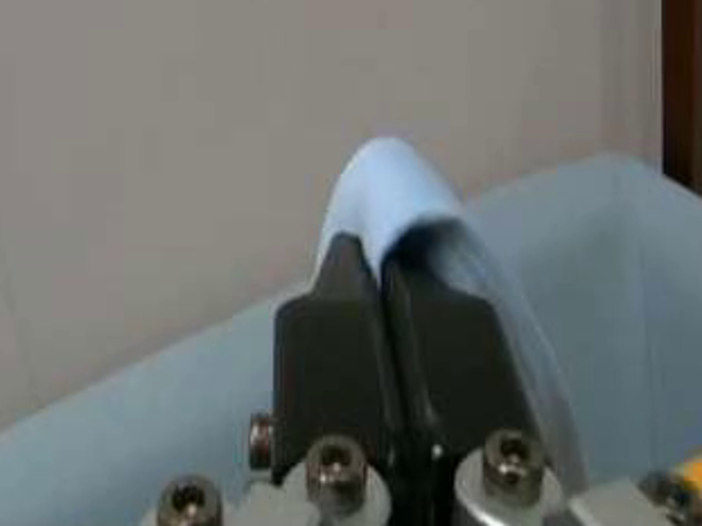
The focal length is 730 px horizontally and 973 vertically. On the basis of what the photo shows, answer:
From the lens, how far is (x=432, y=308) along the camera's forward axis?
0.129 m

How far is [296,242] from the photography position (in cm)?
72.3

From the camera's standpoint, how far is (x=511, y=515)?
0.095 metres

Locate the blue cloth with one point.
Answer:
(400, 197)

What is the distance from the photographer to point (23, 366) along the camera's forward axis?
23.32 inches

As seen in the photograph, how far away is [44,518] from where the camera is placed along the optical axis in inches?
19.47

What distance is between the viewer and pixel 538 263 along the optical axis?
28.36 inches

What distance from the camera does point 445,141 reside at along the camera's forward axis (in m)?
0.814
